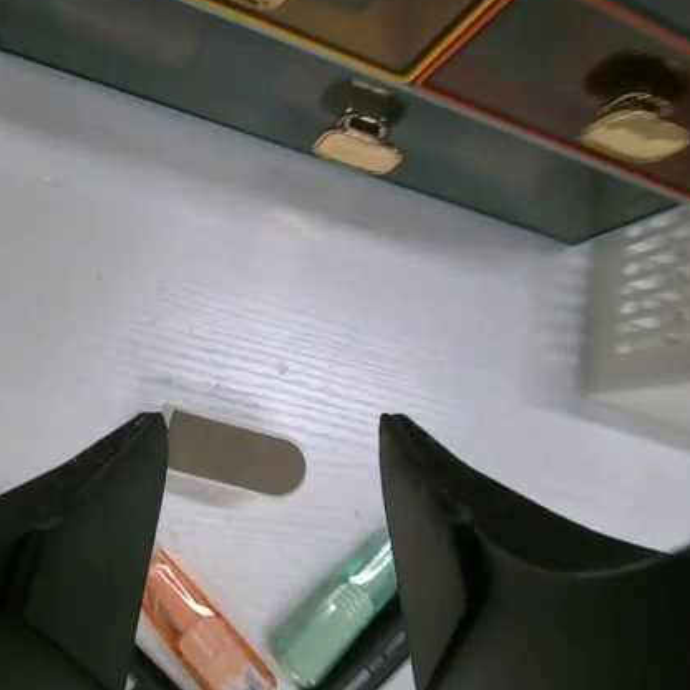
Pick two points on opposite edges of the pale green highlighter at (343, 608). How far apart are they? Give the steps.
Physical size ≈ 2.7 cm
Opposite edges: (320, 585), (363, 628)
Apparent size = √((363 - 320)² + (628 - 585)²) = 61 px
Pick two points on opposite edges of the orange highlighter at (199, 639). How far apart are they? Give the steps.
Physical size ≈ 2.4 cm
Opposite edges: (178, 657), (224, 619)
Apparent size = √((224 - 178)² + (657 - 619)²) = 60 px
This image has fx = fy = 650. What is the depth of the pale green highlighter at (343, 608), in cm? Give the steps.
Depth = focal length · physical size / apparent size = 650 · 2.7 / 61 = 28.8 cm
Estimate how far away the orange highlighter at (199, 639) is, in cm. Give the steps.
Depth = focal length · physical size / apparent size = 650 · 2.4 / 60 = 26.0 cm
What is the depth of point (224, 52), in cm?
25.5
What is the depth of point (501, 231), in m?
0.374
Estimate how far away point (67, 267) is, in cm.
28.1
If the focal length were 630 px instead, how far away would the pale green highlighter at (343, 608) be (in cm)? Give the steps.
Depth = focal length · physical size / apparent size = 630 · 2.7 / 61 = 27.9 cm
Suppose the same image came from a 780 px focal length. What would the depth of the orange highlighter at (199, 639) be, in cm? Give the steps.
Depth = focal length · physical size / apparent size = 780 · 2.4 / 60 = 31.2 cm
